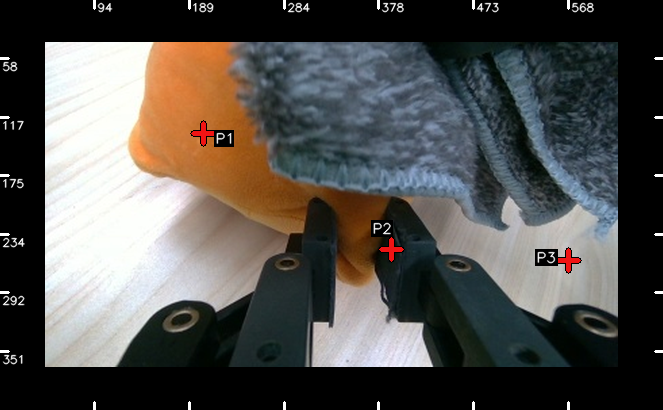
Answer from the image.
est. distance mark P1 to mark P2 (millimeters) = 77
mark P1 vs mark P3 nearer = mark P1
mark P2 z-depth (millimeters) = 83
